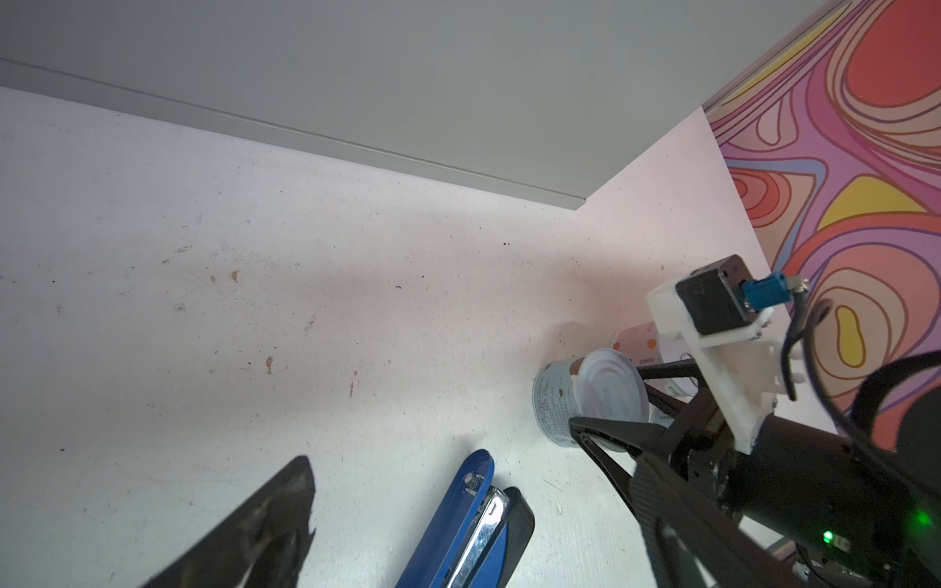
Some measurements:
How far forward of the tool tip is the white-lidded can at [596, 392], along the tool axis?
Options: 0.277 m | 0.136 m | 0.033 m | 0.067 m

0.136 m

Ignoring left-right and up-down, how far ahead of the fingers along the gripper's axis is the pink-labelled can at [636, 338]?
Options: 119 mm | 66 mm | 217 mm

217 mm

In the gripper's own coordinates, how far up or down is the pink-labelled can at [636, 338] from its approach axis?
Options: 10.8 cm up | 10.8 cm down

10.8 cm down

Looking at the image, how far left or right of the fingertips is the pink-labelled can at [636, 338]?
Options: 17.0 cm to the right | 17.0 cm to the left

17.0 cm to the right

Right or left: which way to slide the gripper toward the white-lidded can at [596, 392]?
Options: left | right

right

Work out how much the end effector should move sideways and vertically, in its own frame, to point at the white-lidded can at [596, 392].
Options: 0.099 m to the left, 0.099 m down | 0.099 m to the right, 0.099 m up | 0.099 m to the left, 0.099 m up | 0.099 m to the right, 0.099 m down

0.099 m to the right, 0.099 m down

